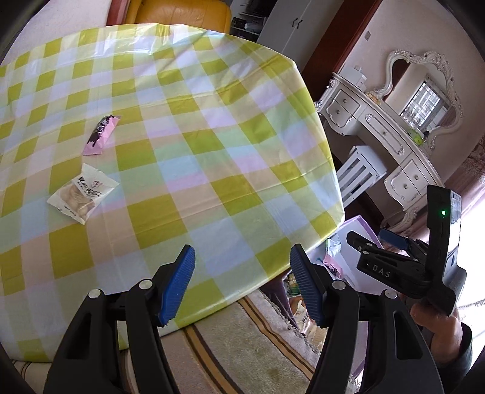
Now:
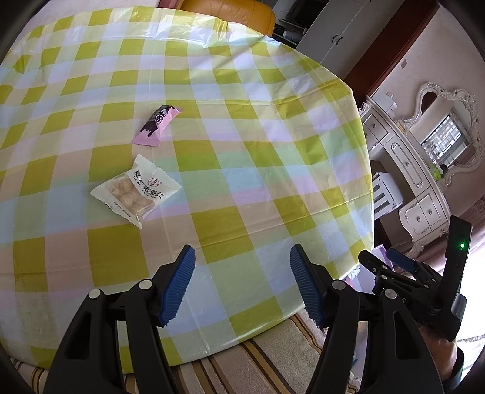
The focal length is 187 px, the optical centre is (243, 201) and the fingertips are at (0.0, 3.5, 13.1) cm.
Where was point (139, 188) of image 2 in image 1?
[82, 191]
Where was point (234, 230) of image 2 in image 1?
[167, 215]
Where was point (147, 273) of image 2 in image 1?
[91, 261]
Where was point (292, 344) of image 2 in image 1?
[235, 330]
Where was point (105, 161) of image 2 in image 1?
[61, 175]
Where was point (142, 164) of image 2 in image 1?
[87, 170]
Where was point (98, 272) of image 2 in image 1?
[57, 267]
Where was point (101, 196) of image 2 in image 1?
[54, 203]
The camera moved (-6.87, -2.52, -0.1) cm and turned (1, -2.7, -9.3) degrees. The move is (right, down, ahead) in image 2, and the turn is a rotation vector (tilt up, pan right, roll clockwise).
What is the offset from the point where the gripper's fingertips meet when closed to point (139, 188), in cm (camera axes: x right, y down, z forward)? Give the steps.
Same point in image 1: (82, 191)
Lens distortion: too large to triangulate
Depth ≈ 16.3 cm
Right of the camera ≈ -10.2 cm
Down from the camera ≈ -1.3 cm
From the fingertips = (right, down, depth) − fingertips = (-10.2, -1.3, 16.3) − (0.0, 3.5, 13.1) = (-10.2, -4.8, 3.2) cm
Between the fingers? no
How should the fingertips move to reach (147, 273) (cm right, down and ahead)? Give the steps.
Same point in image 1: (91, 261)
Lens distortion: too large to triangulate
Depth ≈ 14.3 cm
Right of the camera ≈ -8.6 cm
Down from the camera ≈ 6.4 cm
From the fingertips = (right, down, depth) − fingertips = (-8.6, 6.4, 14.3) − (0.0, 3.5, 13.1) = (-8.6, 2.9, 1.2) cm
Between the fingers? no
